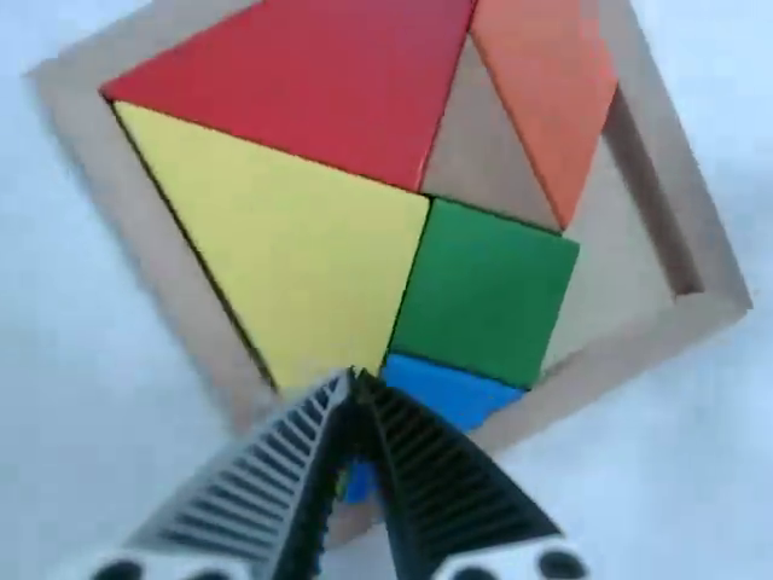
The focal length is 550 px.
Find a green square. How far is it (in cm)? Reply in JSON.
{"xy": [484, 291], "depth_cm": 11.6}
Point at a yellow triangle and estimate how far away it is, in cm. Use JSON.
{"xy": [278, 253], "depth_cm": 11.2}
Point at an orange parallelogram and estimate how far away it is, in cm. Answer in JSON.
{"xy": [550, 85], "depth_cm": 11.4}
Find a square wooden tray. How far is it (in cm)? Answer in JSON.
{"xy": [678, 218], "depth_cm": 12.0}
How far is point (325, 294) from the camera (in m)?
0.114
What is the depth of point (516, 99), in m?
0.113
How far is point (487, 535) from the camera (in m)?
0.085
